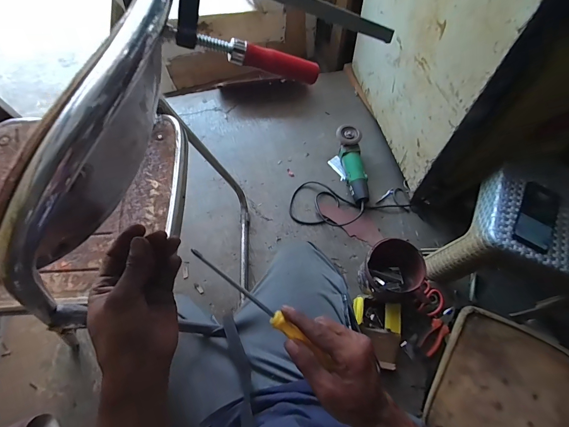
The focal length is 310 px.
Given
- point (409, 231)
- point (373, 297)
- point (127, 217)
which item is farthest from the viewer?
point (409, 231)

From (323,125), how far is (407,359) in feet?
2.61

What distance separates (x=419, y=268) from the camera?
30.30 inches

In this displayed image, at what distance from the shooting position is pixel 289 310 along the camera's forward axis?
339 millimetres

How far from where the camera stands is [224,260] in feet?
2.98

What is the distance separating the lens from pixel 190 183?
1.01 m

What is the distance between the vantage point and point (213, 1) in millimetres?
1132

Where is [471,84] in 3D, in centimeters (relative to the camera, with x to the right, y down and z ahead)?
(37.5, -25.9, 60.3)

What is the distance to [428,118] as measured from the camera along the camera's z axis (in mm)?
772

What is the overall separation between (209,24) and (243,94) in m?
0.31

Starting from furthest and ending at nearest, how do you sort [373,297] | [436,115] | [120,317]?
[373,297] → [436,115] → [120,317]

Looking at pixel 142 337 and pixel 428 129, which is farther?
pixel 428 129

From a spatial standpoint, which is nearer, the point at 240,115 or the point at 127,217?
the point at 127,217

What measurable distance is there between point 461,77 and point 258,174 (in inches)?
24.98

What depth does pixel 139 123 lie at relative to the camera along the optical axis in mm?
290

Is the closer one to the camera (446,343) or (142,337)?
(142,337)

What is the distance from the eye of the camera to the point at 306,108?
3.764 feet

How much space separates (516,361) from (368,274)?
1.408ft

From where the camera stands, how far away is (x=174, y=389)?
1.929 feet

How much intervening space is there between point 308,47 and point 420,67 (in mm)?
773

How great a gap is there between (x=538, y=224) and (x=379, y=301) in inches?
15.65

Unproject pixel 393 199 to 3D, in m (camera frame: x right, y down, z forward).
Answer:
(0.357, -0.046, 0.994)

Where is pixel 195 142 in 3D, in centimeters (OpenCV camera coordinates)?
(-21.0, -16.8, 72.9)
